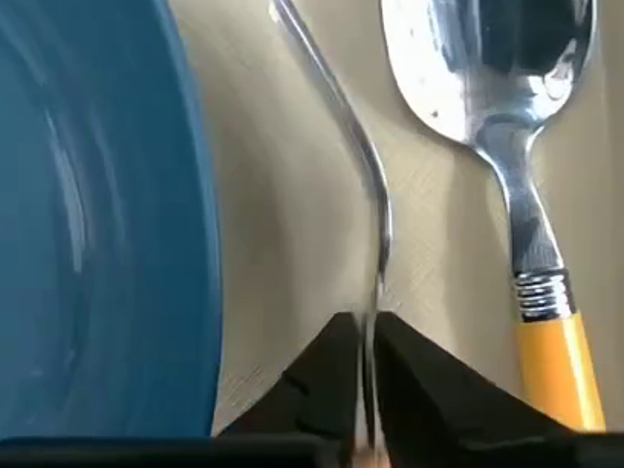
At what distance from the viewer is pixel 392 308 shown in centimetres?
11.0

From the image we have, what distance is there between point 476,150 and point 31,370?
0.11 m

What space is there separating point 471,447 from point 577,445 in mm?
21

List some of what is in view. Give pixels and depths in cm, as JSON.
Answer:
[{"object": "spoon", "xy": [507, 153], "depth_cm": 10.6}, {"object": "fork", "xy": [383, 221], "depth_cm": 11.0}]

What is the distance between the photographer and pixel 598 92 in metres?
0.10

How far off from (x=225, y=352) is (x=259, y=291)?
1.6 cm

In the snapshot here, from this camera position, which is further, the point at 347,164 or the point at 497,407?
the point at 347,164

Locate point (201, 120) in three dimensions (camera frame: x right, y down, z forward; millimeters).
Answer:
(-25, -25, 111)

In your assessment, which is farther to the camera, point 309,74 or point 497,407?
point 309,74

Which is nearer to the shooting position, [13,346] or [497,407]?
[497,407]

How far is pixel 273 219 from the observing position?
11.2 centimetres

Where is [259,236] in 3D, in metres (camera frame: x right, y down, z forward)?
(-0.012, 0.001, 0.112)

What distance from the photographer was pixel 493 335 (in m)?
0.11

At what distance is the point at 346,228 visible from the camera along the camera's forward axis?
111 millimetres

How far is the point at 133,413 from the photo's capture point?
11.1cm

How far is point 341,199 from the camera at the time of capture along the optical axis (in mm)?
111

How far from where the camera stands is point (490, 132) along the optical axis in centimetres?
10.6

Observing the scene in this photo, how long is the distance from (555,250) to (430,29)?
0.177 ft
